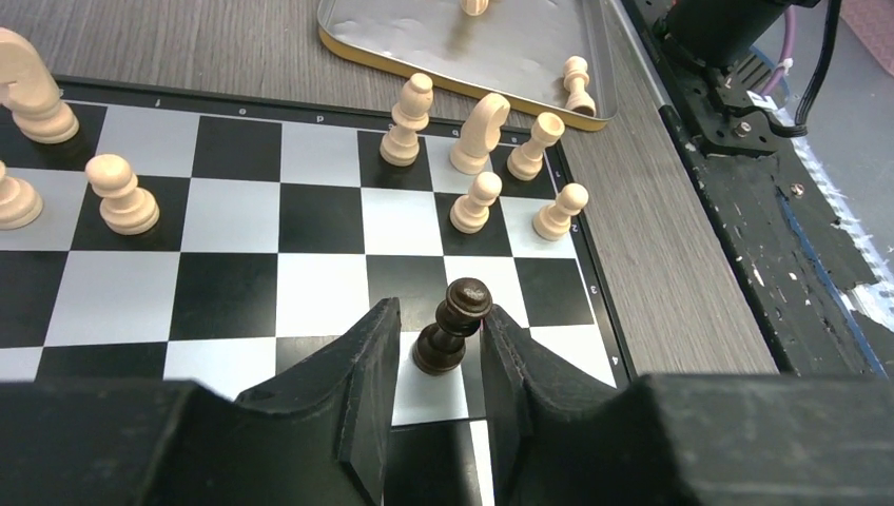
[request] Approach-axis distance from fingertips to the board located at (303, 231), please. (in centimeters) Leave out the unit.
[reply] 3.6
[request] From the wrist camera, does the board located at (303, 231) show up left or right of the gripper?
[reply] left
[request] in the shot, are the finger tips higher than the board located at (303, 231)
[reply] no
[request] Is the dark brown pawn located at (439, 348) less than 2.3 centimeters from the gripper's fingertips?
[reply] yes
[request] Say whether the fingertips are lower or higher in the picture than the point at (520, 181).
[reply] lower
